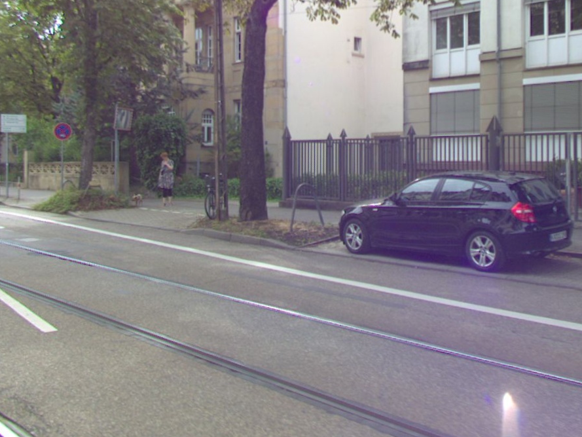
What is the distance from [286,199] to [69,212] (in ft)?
23.0

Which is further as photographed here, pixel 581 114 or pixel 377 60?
pixel 377 60

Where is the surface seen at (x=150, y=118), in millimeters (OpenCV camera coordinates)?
(-6043, -4247, 28689)

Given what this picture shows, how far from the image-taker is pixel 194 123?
31961 millimetres

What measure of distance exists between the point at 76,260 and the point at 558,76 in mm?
15175

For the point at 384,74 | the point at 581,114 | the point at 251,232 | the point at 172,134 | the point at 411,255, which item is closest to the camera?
the point at 411,255

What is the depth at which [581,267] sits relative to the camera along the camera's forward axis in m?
9.85

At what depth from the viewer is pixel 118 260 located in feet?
36.5

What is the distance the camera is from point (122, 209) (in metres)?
21.9

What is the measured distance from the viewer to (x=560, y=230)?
9242 mm

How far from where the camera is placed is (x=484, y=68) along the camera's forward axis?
69.5 feet

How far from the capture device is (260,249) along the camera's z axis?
520 inches

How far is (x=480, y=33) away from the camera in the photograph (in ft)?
69.5

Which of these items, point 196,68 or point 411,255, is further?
point 196,68

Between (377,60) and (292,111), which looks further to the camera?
(377,60)

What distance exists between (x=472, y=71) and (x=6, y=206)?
18969mm

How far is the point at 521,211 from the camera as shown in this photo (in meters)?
9.12

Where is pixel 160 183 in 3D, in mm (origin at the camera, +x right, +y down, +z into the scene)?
(-4277, -1141, 21930)

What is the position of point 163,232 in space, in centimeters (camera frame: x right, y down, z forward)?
(-307, 29, 1633)

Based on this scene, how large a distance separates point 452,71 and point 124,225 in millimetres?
12133

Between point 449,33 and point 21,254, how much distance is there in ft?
53.4

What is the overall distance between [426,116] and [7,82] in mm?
35685

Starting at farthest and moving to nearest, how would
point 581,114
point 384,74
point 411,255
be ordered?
point 384,74 > point 581,114 > point 411,255
